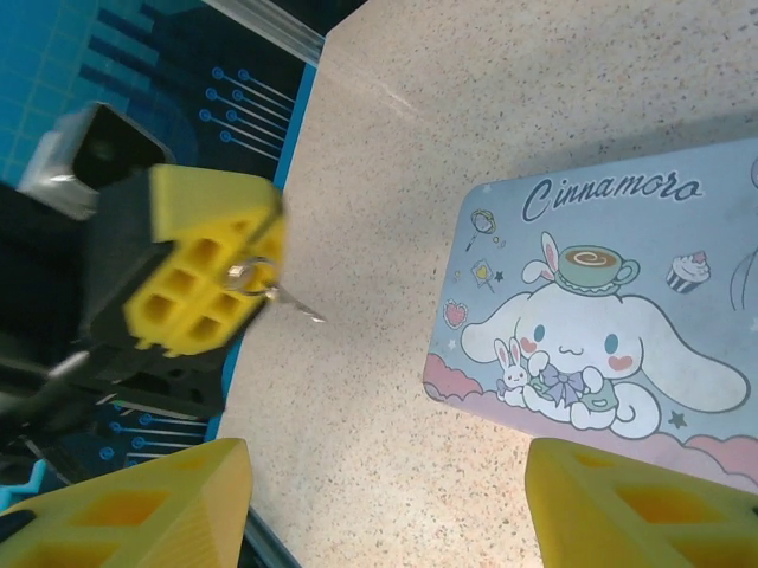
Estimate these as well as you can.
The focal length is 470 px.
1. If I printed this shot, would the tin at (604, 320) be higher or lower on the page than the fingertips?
Higher
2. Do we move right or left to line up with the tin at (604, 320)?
Right
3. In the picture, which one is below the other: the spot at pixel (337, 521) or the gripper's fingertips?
The spot at pixel (337, 521)
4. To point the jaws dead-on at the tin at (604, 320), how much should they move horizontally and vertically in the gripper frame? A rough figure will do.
4 inches right; 1 inch down
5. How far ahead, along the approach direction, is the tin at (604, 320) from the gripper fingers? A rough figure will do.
4 inches
